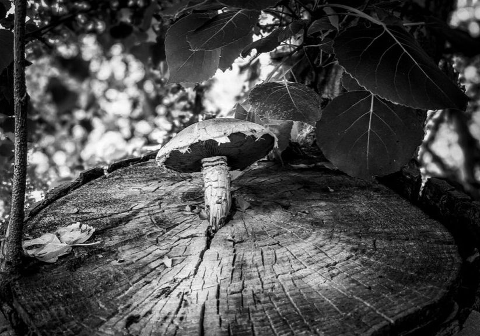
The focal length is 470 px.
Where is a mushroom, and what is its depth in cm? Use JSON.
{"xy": [217, 156], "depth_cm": 38.0}
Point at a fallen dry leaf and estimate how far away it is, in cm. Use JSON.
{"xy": [58, 242], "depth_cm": 32.6}
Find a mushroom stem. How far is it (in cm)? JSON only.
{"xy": [216, 189], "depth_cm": 36.2}
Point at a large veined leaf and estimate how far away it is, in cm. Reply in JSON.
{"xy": [395, 67], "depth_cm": 35.0}
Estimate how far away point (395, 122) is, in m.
0.394
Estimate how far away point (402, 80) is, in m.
0.345
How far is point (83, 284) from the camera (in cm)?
29.3
